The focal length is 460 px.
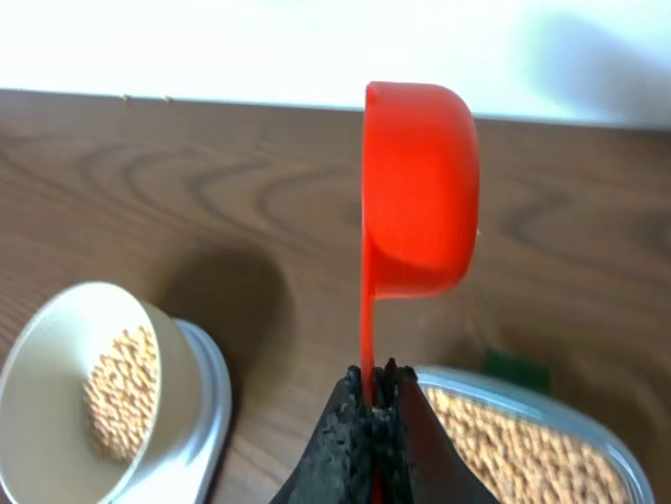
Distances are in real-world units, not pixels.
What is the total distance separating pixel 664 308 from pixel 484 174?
163 millimetres

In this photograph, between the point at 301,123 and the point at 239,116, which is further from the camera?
the point at 239,116

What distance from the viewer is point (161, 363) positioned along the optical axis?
1.052ft

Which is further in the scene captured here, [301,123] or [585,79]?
[301,123]

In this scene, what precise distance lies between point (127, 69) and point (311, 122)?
0.742 feet

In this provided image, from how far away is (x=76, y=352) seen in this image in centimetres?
41.3

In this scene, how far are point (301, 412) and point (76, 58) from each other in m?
0.470

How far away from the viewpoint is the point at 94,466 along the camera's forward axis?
1.262ft

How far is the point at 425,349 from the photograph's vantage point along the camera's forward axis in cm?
34.9

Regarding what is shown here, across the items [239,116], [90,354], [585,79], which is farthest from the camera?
[239,116]

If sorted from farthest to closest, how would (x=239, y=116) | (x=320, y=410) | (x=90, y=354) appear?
(x=239, y=116) > (x=90, y=354) > (x=320, y=410)

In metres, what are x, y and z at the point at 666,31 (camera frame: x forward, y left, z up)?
(0.243, -0.188, 0.125)

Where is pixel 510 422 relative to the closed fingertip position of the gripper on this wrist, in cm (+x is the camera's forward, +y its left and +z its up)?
(16.9, -9.9, -6.7)

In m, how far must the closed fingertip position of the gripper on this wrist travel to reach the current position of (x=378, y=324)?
0.279

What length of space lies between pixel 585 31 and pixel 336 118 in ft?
0.789

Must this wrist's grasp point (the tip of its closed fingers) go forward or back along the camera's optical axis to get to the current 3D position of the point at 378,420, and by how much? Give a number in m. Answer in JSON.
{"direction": "back", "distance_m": 0.018}

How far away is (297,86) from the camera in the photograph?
0.436 meters

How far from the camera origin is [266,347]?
1.341ft

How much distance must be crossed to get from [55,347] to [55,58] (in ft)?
1.177

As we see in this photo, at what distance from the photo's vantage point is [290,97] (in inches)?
18.20

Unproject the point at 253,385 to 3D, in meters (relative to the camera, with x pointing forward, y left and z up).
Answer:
(0.403, 0.071, -0.117)

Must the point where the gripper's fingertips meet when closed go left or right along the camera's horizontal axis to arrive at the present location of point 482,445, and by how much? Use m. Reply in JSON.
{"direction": "right", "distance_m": 0.083}

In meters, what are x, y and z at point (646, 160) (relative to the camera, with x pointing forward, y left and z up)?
(0.320, -0.231, 0.068)

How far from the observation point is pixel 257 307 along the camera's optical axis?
1.396 ft

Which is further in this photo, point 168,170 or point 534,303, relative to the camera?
point 168,170

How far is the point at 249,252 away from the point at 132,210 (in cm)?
18.1

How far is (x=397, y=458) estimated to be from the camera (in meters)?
0.064
